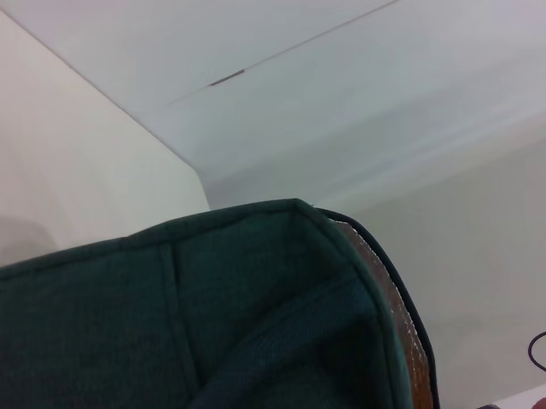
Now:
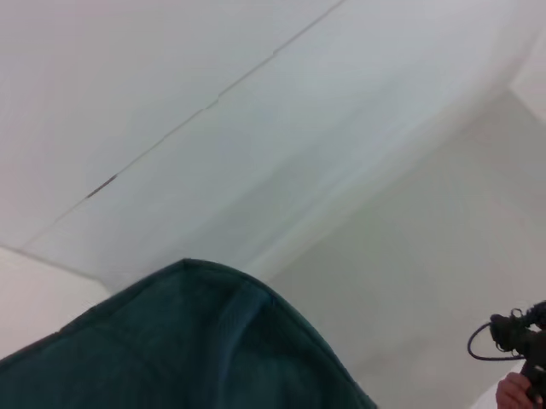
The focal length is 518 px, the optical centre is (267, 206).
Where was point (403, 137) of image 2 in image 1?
[538, 111]
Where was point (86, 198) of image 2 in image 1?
[209, 85]
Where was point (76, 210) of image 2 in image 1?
[197, 94]
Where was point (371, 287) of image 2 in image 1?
[445, 255]
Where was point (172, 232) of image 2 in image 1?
[274, 143]
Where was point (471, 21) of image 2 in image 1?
out of view
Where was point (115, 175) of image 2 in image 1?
[243, 70]
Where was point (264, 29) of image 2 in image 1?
out of view
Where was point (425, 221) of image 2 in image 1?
[525, 206]
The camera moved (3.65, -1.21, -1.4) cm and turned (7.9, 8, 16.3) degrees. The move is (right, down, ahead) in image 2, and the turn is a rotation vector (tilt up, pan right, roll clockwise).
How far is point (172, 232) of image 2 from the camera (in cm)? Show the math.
Same point in image 1: (274, 143)
Lens distortion: small
With the camera's turn undone = (274, 143) rotated by (-7.9, -8, -16.3) degrees = (194, 224)
Shift in x = 194 - 172 = 22 px
Pixels from centre = 194 - 267 = -73 px
Depth = (focal length × move right - pixels from centre × move ahead) / shift = (518 × 3.65 - (-73) × (-1.4)) / 22 = (1890.7 - 102.2) / 22 = 1788.5 / 22 = 81.3 cm
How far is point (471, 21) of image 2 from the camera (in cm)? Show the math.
Same point in image 1: out of view, so can't triangulate
Depth ≈ 90.5 cm
